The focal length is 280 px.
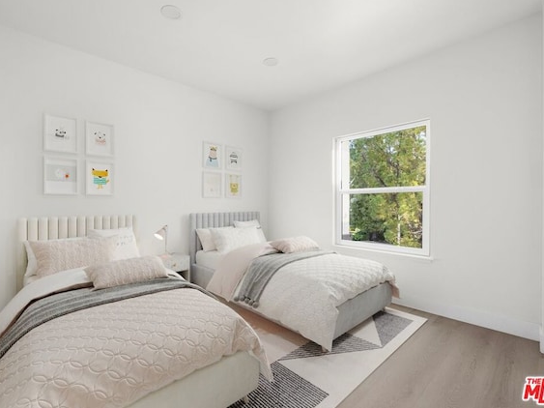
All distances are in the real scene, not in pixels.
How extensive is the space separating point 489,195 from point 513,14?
61.6 inches

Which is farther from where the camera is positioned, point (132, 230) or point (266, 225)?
point (266, 225)

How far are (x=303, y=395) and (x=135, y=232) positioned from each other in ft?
7.95

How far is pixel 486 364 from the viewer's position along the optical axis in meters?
2.12

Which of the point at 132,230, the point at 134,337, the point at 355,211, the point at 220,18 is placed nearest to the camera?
the point at 134,337

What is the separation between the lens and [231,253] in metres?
3.15

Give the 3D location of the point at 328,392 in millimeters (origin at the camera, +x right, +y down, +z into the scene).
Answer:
(350, 1189, 1778)

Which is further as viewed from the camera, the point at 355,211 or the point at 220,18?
the point at 355,211

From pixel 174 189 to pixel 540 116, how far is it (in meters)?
3.75

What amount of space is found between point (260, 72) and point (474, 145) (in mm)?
2405

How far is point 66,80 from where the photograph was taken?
8.84ft

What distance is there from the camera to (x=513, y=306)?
2.61 meters

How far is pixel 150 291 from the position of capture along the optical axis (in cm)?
184

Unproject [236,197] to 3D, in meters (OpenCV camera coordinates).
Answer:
(-0.57, -0.10, 4.30)

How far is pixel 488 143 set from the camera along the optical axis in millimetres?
2714

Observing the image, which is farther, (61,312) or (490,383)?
(490,383)

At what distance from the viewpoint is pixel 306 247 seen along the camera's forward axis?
337cm

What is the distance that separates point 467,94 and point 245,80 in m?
2.43

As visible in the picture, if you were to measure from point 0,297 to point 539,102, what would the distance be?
16.3 feet

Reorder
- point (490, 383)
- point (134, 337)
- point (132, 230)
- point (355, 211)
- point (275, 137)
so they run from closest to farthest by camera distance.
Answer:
point (134, 337)
point (490, 383)
point (132, 230)
point (355, 211)
point (275, 137)

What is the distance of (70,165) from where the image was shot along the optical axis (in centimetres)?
271

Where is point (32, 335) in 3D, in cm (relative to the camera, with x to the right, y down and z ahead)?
(-116, 64, 130)

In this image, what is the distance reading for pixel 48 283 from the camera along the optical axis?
190cm
